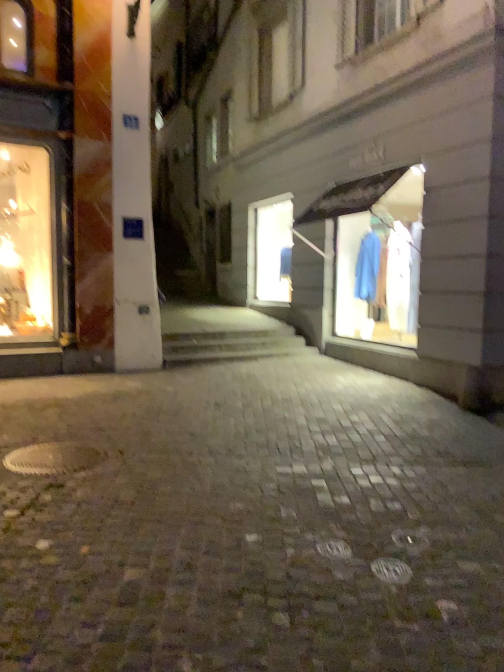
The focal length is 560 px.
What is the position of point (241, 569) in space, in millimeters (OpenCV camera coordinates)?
(-42, 1066, 2467)

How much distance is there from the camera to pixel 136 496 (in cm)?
323

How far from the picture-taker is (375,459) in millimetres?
3955

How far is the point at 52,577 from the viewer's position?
238cm

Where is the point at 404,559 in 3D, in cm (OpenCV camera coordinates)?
(71, 106, 257)

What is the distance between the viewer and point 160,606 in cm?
219

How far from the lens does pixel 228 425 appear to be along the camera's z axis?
15.6 ft

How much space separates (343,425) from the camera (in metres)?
4.83

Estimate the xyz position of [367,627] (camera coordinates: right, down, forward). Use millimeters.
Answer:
(436, 1117, 2086)

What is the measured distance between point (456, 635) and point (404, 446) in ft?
7.49

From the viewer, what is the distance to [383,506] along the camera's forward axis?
314 cm

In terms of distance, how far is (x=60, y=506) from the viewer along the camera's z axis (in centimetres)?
307

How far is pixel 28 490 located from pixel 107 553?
0.97 meters

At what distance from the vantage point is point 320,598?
2264 millimetres

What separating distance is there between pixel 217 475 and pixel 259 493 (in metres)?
0.39

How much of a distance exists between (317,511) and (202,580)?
2.92 ft
